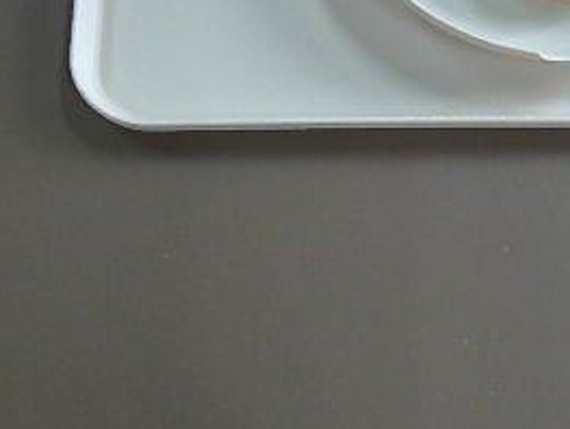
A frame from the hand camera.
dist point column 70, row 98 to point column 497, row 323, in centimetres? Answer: 20.4
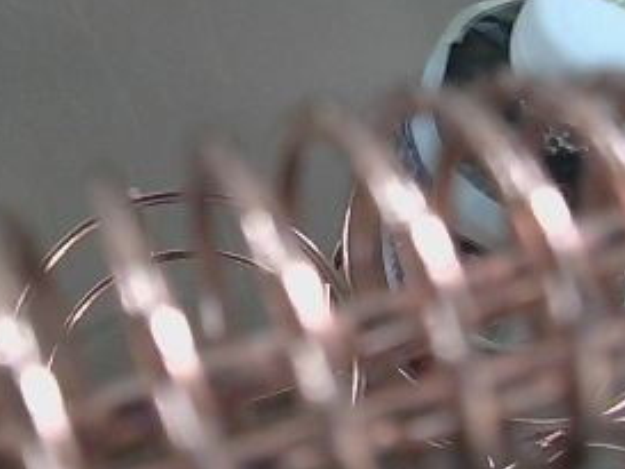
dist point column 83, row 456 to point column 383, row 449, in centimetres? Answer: 6.8
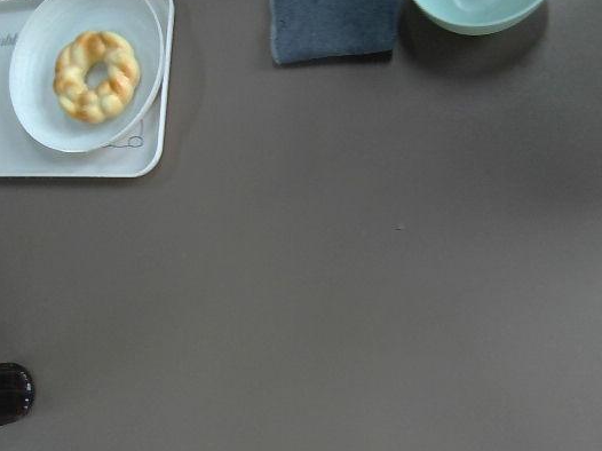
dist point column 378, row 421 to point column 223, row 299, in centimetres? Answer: 18.8
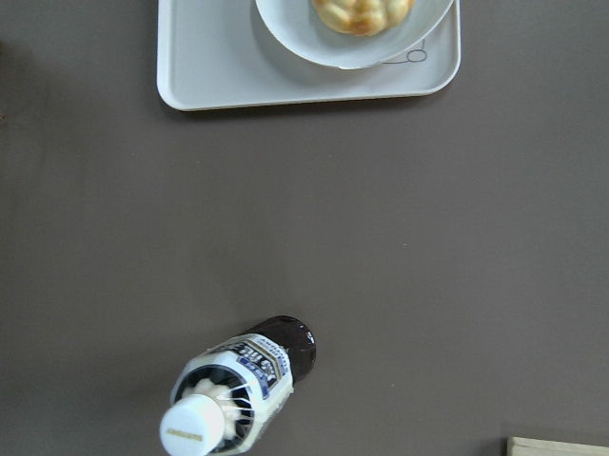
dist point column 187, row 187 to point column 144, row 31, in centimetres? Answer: 18.4
